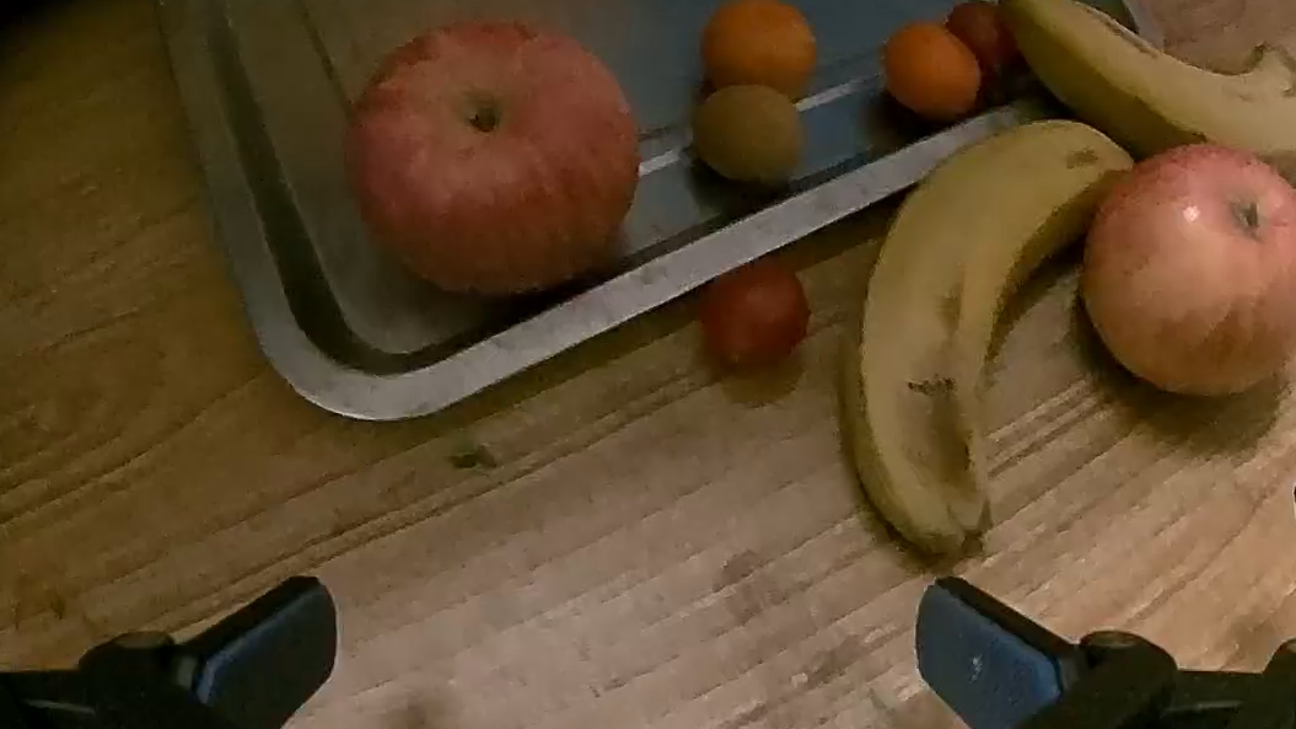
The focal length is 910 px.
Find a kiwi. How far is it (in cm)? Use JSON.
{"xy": [749, 133], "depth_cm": 22.3}
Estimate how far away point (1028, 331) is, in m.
0.217
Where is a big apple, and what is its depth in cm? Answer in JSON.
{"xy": [491, 156], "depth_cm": 17.8}
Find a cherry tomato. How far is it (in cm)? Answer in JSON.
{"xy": [753, 311], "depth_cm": 20.0}
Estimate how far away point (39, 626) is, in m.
0.182
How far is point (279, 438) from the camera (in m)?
0.206
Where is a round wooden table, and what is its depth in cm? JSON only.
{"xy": [620, 621], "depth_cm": 18.5}
